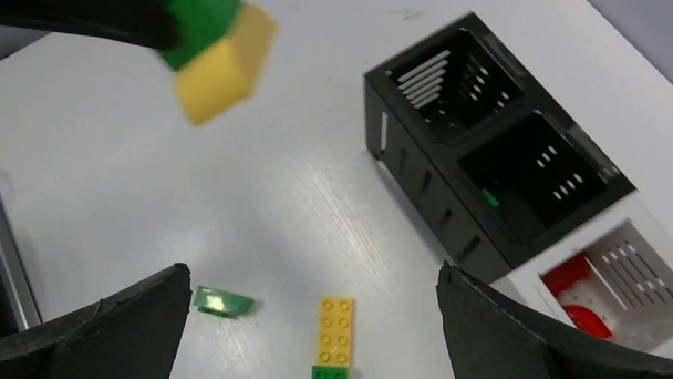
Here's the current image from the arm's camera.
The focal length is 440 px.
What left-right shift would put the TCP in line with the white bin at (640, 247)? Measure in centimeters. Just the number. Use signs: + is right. +22.1
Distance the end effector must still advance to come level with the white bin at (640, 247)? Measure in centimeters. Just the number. 9.6
